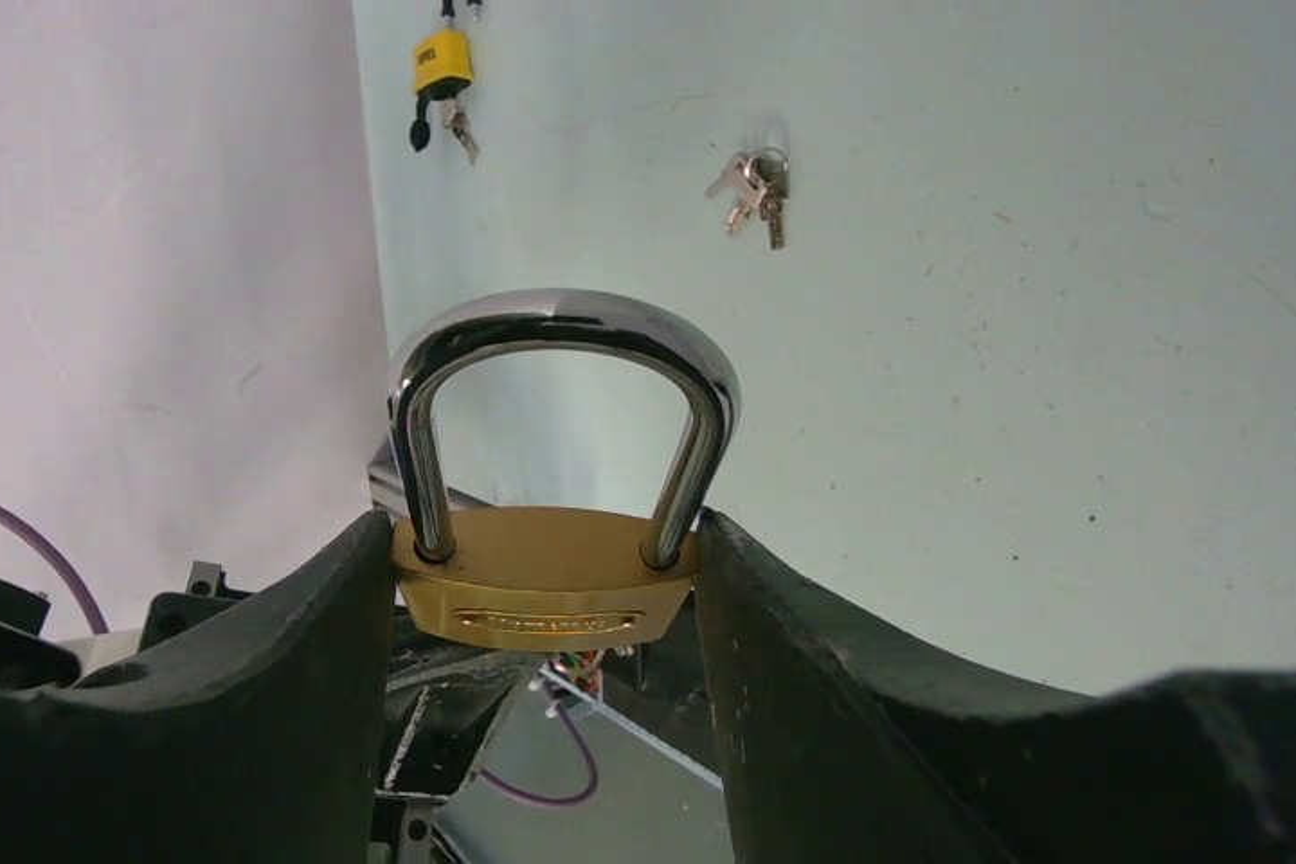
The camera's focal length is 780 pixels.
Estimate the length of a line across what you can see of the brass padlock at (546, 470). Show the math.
Actual span ≈ 5.0 cm
Edges: (398, 470), (715, 470)
Span in pixels = 715 - 398 = 317 px
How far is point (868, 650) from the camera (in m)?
0.080
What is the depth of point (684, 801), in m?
0.574
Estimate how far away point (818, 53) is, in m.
0.375
